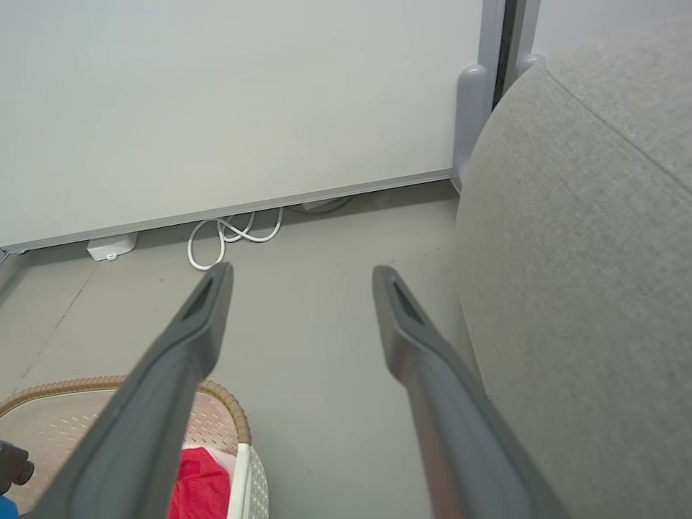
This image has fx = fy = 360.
What's the z-distance of the white partition at <171, 108> from the camera?
A. 125 centimetres
B. 32 centimetres
C. 50 centimetres
D. 79 centimetres
Answer:
C
Tell me the distance between the camera and the surface at <20, 157>.
A. 96 centimetres
B. 52 centimetres
Answer:
B
i need the depth for the surface at <330, 287>
A. 57 centimetres
B. 19 centimetres
C. 11 centimetres
D. 33 centimetres
Answer:
A
Compute the depth of the surface at <170, 276> in camera coordinates.
A. 134 centimetres
B. 64 centimetres
C. 285 centimetres
D. 602 centimetres
Answer:
B
How far apart are the surface at <266, 431> and the white partition at <171, 108> in real space, point to point?
A. 94 centimetres
B. 67 centimetres
C. 47 centimetres
Answer:
C
Now find how far the seat at <626, 253> is from the surface at <330, 287>.
A. 45 centimetres
B. 67 centimetres
Answer:
A
From the camera's viewpoint, is the surface at <266, 431> closer in than the seat at <626, 253>?
A. No
B. Yes
Answer:
A
